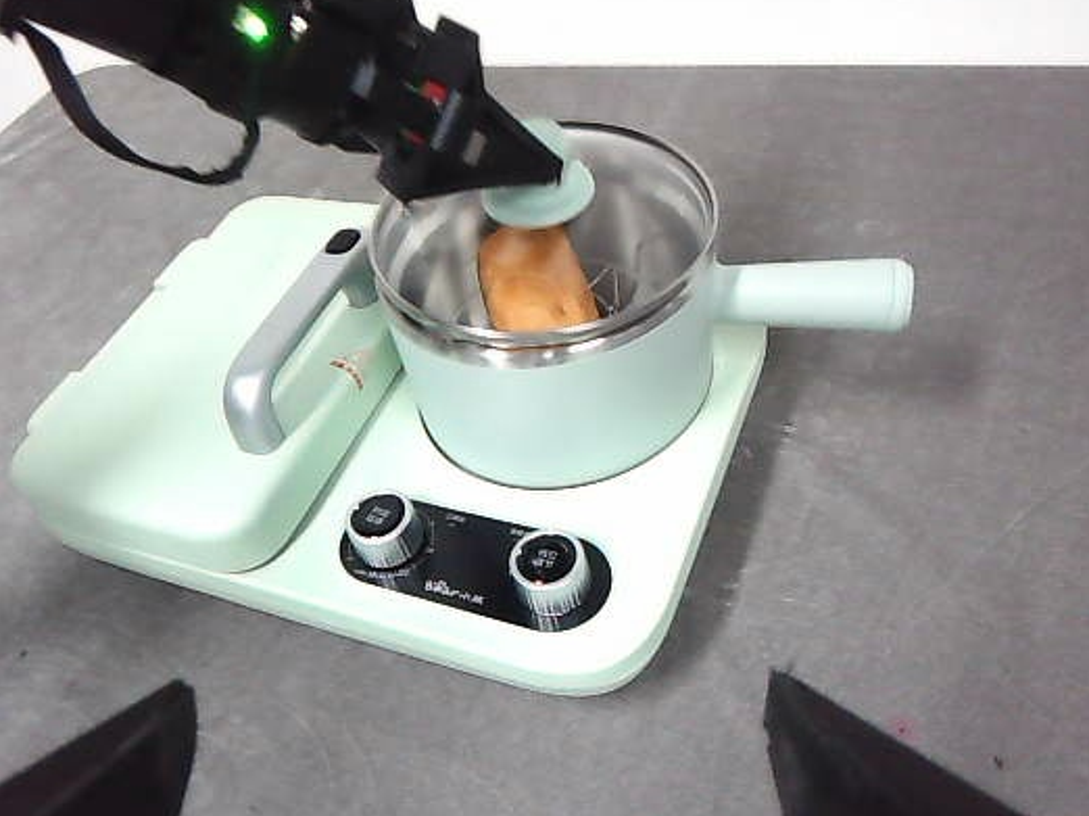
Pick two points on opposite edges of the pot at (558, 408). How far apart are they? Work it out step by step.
Real span ≈ 15.2 cm
Edge pixels: (572, 123), (695, 411)
Apparent span = √((695 - 572)² + (411 - 123)²) = 313 px
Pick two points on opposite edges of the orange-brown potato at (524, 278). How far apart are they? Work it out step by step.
Real span ≈ 4.5 cm
Edge pixels: (483, 287), (581, 267)
Apparent span = √((581 - 483)² + (287 - 267)²) = 100 px
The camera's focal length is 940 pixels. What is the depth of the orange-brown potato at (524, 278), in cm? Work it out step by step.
Depth = focal length × real span / apparent span = 940 × 4.5 / 100 = 42.3 cm
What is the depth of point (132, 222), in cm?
80.3
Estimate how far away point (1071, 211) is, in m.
0.571
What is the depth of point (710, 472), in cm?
43.7
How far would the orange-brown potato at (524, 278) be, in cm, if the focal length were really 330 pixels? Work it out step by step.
Depth = focal length × real span / apparent span = 330 × 4.5 / 100 = 14.8 cm
